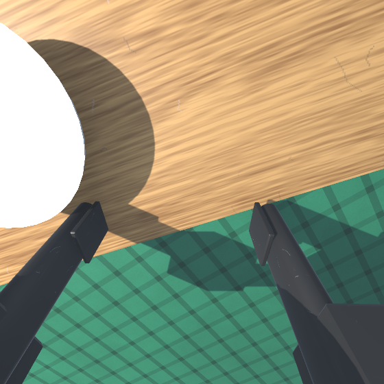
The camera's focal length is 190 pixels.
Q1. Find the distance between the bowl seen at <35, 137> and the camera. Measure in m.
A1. 0.087 m

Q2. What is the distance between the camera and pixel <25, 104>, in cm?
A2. 8.2 cm

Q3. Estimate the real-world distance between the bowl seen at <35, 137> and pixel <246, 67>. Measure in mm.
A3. 101 mm

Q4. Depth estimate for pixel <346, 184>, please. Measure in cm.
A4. 10.2 cm

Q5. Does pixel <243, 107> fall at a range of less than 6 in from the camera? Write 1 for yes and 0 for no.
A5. 1

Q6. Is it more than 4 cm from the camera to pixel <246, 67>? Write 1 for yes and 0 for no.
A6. 1

